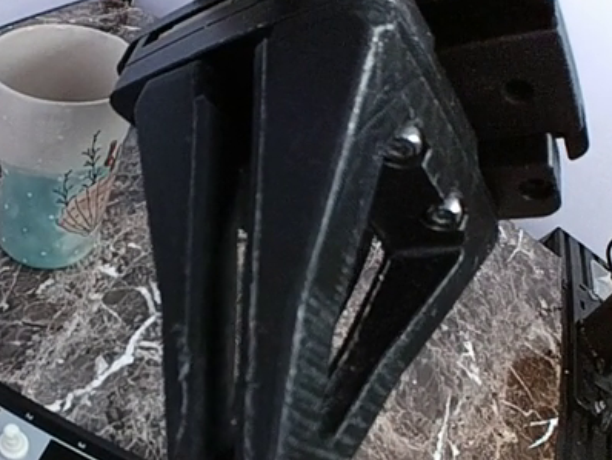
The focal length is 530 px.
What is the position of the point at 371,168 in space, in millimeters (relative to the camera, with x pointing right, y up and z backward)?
(10, 9, -78)

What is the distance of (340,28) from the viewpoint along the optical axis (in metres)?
0.077

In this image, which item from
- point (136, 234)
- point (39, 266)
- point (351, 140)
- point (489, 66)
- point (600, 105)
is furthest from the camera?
point (600, 105)

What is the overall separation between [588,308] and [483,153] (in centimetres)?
56.2

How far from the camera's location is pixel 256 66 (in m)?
0.085

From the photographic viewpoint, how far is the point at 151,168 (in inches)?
3.69

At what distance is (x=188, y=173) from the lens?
0.287ft

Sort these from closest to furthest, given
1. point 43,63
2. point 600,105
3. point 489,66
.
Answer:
point 489,66 → point 43,63 → point 600,105

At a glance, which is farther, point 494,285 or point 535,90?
point 494,285

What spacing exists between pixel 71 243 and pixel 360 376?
0.892 ft

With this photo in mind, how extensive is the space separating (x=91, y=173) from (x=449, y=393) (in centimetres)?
30.4

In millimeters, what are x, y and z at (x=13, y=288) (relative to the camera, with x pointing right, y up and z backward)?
(-186, -36, -298)

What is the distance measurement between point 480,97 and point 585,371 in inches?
18.79

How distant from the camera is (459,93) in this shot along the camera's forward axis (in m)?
0.101

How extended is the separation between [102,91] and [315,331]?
275 millimetres

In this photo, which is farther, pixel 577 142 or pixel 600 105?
pixel 600 105

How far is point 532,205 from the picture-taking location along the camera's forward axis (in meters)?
0.112

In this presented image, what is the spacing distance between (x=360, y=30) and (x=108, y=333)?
28.3 centimetres

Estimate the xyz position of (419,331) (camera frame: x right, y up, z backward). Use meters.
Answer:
(0.023, -0.020, -0.101)

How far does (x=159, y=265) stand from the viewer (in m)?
0.088

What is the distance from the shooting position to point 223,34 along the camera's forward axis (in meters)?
0.092

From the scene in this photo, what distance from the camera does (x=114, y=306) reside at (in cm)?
32.3

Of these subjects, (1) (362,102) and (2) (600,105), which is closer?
(1) (362,102)
